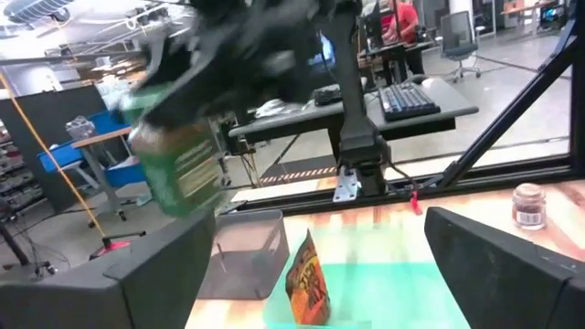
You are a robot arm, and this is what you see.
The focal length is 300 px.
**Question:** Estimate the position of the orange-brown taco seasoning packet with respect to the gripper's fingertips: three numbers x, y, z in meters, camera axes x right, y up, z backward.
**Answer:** [0.005, -0.133, -0.247]

